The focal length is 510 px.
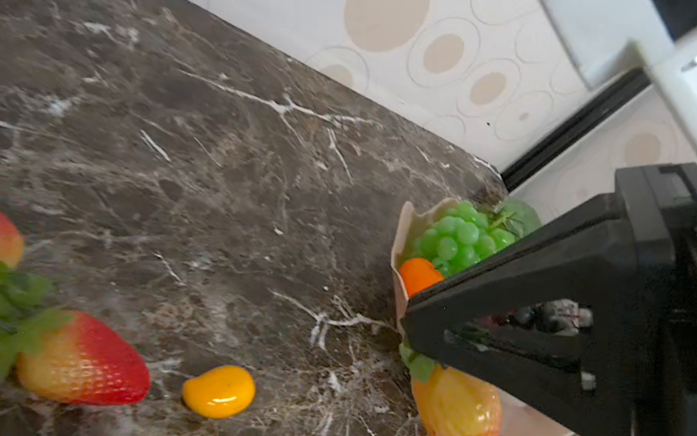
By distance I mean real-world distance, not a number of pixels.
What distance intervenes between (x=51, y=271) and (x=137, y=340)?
0.054m

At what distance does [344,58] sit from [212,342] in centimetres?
42.1

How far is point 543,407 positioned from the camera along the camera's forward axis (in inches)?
6.21

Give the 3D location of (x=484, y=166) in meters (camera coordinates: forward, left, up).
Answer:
(0.851, -0.235, 0.079)

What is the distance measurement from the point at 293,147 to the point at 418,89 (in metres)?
0.289

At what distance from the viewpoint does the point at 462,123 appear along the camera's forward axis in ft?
2.629

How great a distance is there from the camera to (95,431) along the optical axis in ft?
0.835

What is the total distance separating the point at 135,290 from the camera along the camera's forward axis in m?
0.311

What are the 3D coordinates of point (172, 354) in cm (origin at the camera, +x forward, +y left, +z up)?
(30.2, 9.9, -7.4)

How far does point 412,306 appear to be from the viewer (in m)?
0.180

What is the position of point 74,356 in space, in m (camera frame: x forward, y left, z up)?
(0.238, 0.119, -0.059)

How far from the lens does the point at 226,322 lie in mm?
338

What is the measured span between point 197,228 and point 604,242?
29.2 centimetres

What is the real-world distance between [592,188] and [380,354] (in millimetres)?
599

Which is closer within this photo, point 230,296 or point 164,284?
point 164,284

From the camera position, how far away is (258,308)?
1.186 feet

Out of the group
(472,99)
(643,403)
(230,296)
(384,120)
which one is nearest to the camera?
(643,403)

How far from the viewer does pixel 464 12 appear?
0.642 m

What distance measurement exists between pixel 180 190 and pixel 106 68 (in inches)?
3.94

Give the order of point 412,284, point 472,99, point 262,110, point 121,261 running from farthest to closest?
point 472,99 > point 262,110 > point 412,284 > point 121,261

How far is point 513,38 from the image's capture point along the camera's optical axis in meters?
0.694

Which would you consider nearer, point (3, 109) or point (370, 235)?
point (3, 109)

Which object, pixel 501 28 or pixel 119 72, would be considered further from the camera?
pixel 501 28
